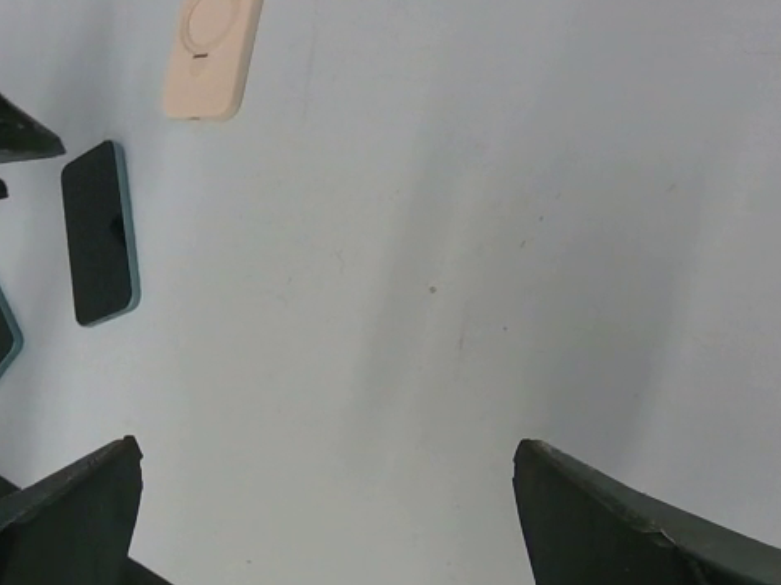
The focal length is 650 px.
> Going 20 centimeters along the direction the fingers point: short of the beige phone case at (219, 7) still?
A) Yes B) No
A) Yes
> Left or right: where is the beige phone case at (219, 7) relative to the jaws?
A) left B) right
A) left
